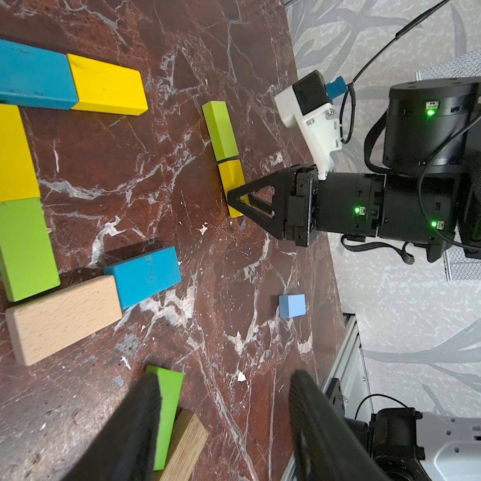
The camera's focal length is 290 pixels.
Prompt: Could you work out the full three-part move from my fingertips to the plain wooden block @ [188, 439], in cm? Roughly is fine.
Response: 3 left, then 16 down, then 7 forward

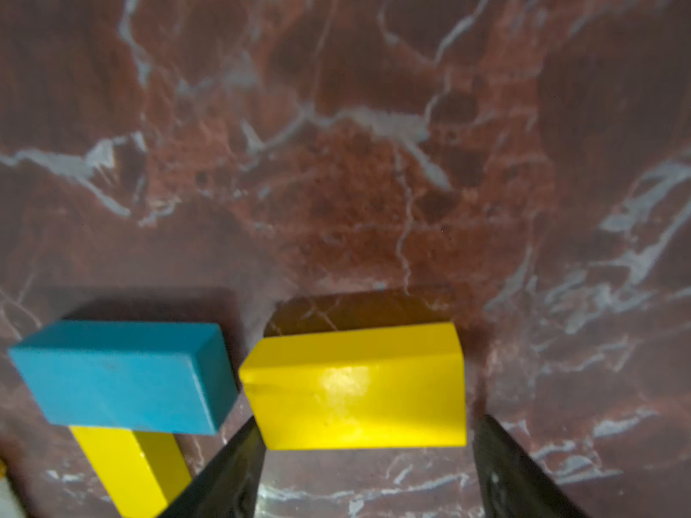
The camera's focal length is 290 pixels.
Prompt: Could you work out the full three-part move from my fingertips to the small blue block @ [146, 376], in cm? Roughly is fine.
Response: 6 left, then 2 up, then 0 back

